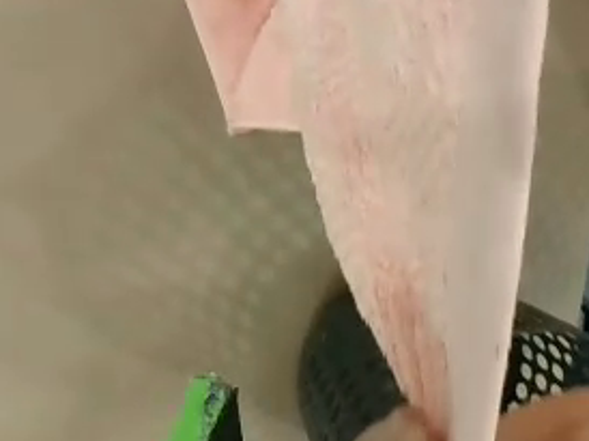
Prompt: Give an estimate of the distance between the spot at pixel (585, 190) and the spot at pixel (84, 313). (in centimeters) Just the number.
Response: 44.2

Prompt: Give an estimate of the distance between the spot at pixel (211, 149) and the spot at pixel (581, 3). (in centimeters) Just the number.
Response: 33.0

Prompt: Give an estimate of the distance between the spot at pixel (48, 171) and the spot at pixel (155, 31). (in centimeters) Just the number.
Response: 12.6

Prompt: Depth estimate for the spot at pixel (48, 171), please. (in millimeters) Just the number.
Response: 547

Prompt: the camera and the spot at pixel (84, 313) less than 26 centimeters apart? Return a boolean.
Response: false

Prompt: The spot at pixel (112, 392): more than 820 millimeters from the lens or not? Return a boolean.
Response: false

